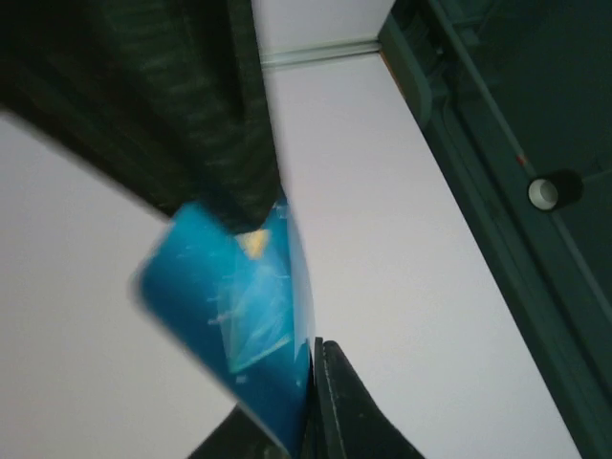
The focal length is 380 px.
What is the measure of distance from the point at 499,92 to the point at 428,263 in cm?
163.8

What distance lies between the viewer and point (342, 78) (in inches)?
27.32

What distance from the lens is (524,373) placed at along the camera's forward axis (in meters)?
0.564

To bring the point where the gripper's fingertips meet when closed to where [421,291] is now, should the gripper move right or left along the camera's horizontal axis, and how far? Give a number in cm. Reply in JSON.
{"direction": "right", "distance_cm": 18.1}

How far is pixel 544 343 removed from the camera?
1.811 meters

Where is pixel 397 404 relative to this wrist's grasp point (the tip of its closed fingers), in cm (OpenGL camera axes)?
(12.9, -21.2, -42.0)

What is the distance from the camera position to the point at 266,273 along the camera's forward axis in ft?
0.218

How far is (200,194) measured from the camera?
5.5cm

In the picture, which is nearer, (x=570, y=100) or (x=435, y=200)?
(x=435, y=200)

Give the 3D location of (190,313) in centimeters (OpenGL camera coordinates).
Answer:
(-1.6, -1.3, -5.5)

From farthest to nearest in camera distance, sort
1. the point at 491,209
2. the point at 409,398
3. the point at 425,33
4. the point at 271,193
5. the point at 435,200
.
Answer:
the point at 491,209, the point at 425,33, the point at 435,200, the point at 409,398, the point at 271,193

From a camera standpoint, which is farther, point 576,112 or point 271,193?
point 576,112

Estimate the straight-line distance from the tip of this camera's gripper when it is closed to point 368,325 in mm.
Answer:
473

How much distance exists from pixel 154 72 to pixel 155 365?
0.576 meters

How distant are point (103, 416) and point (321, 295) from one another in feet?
1.113

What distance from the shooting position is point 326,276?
55.9 centimetres

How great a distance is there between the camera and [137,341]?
0.543m

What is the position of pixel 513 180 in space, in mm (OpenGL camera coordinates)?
(1098, 242, -1946)

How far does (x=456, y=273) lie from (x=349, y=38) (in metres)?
0.470

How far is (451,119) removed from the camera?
2243mm

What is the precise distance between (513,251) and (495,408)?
173.3 cm

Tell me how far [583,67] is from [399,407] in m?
1.649

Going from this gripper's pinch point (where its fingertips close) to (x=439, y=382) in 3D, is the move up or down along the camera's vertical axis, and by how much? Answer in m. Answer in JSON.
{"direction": "down", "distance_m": 0.190}

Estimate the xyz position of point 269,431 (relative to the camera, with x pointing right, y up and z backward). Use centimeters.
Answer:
(-0.5, -3.1, -5.7)

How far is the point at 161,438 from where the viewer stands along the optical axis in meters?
0.508

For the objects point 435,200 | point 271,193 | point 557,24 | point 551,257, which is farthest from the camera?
point 551,257

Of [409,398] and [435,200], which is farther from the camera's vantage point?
[435,200]
